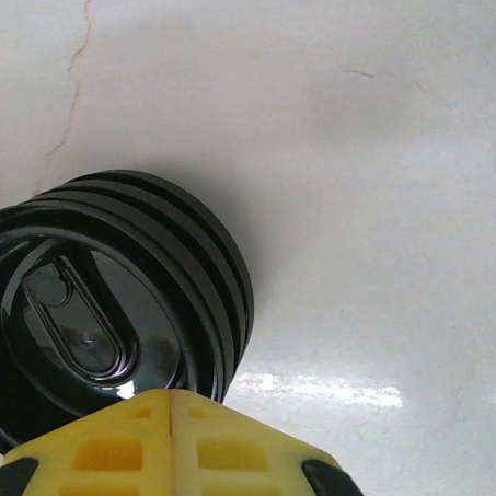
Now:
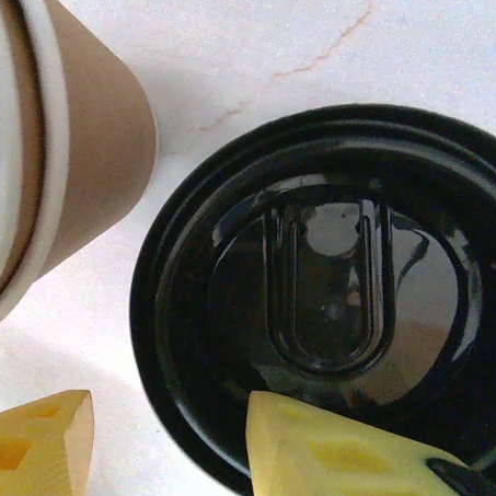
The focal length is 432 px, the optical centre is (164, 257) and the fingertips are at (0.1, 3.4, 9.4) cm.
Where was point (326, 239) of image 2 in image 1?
[49, 293]
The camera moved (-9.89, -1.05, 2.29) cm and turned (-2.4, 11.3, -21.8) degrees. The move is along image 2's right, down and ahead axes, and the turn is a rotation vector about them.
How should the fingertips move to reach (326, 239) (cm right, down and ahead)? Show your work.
In image 1: (49, 293)
Lens distortion: small
With the camera's turn undone = (49, 293) rotated by (2.4, -11.3, 21.8) degrees = (-49, 212)
Shift in x = -49 − 326 = -375 px
Pixels from centre = -49 − 164 = -213 px
Depth = (focal length × move right − pixels from centre × move ahead) ÷ shift = (432 × (-9.89) − (-213) × 2.29) ÷ (-375) = (-4272.48 − (-487.77)) ÷ (-375) = -3784.71 ÷ (-375) = 10.1 cm
Right of the camera = (x − centre x) × depth ÷ focal length = (326 − 164) × 10.1 ÷ 432 = 3.8 cm
Down from the camera = (y − centre y) × depth ÷ focal length = (239 − 257) × 10.1 ÷ 432 = -0.4 cm
From the fingertips = (right, down, depth) − fingertips = (3.8, -0.4, 10.1) − (0.1, 3.4, 9.4) = (3.7, -3.8, 0.7) cm
If I closed now, would that point be between the fingertips? no
